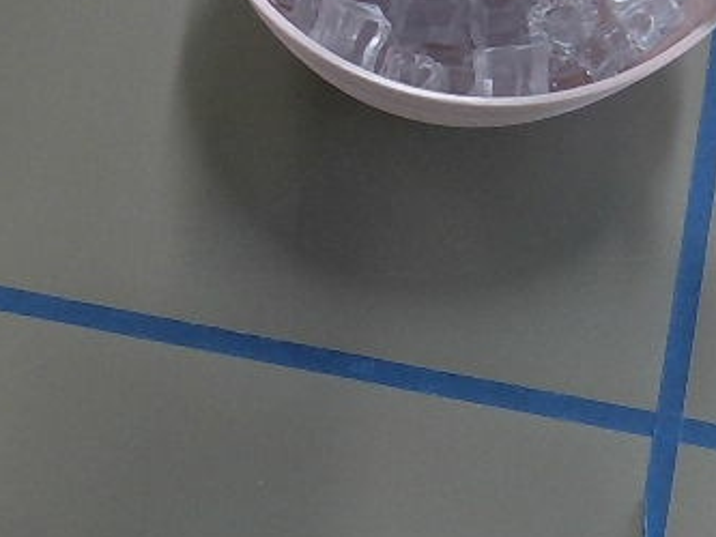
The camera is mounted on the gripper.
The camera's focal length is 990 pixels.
Query: From the camera, how far is the point at (594,179)? Answer in a sentence.
Result: The point at (594,179) has a depth from the camera of 16.1 inches.
Query: Is distance camera to the point at (684,340) smaller than 9 inches? True or false?
Result: False
Query: What's the camera depth reading for the point at (9,314)? Answer in a sentence.
Result: The distance from the camera to the point at (9,314) comes out to 15.5 inches.
Query: How much more distant from the viewpoint is the point at (168,102) than the point at (426,114)? Answer in a sentence.
Result: The depth of the point at (168,102) minus the depth of the point at (426,114) comes out to 2.8 inches.
